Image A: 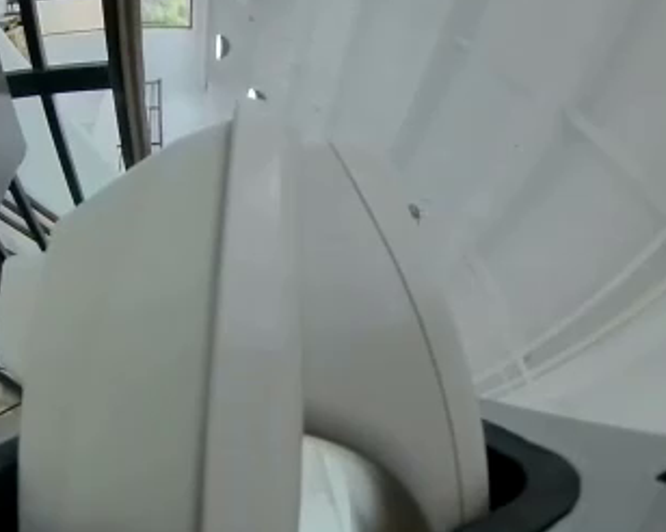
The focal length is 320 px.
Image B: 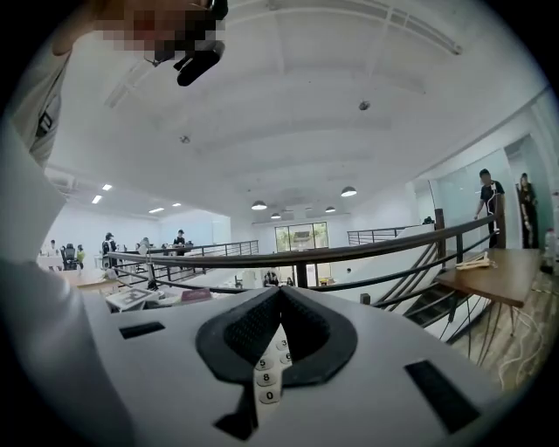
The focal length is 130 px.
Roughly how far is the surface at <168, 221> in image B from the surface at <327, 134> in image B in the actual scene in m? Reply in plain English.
Close to 8.05 m.

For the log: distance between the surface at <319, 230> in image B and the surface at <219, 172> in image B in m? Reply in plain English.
I get 5.89 m.

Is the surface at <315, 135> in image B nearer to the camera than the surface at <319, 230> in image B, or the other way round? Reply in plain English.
the surface at <315, 135> in image B

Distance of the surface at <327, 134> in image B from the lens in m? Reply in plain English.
The surface at <327, 134> in image B sits about 3.05 m away.

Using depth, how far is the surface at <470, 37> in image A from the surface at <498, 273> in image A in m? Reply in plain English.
My estimate is 2.18 m.

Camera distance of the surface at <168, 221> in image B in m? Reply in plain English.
About 5.73 m.

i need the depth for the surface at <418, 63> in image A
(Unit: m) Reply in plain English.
3.29 m.

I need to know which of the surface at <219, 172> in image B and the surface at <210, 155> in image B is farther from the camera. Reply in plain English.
The surface at <219, 172> in image B is further.

